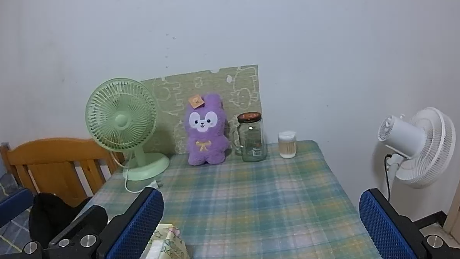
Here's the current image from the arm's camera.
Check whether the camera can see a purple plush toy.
Yep.
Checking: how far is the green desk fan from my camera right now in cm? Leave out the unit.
56.7
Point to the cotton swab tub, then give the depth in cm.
(287, 144), 71.1cm
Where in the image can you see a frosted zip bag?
Not in the image.
